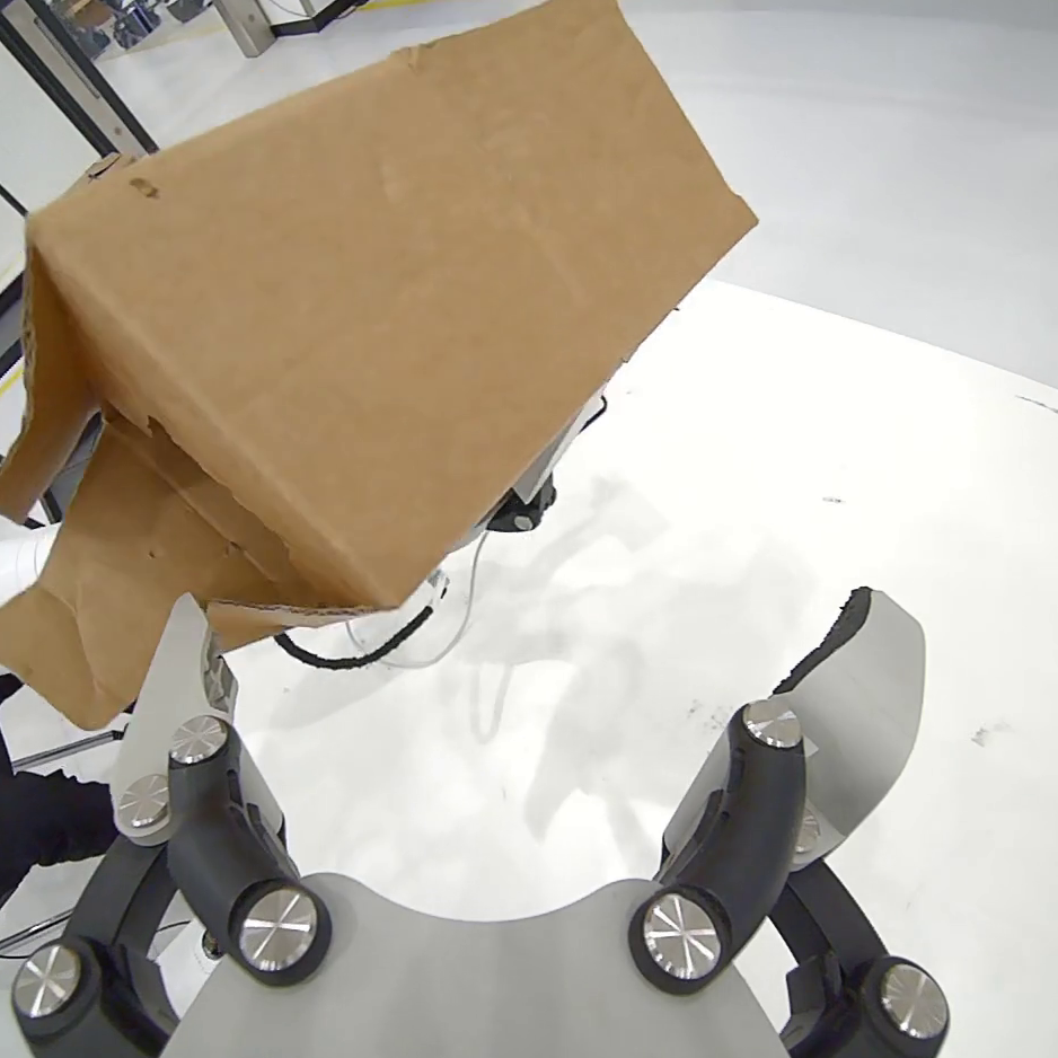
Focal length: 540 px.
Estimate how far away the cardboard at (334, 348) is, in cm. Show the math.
Physical span ≈ 8.0 cm
Edge pixels: (242, 119), (425, 575)
Apparent span = √((425 − 242)² + (575 − 119)²) = 491 px
Depth = focal length × physical span / apparent span = 540 × 8.0 / 491 = 8.8 cm
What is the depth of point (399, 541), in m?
0.093
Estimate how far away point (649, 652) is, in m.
0.352
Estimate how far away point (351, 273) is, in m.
0.090
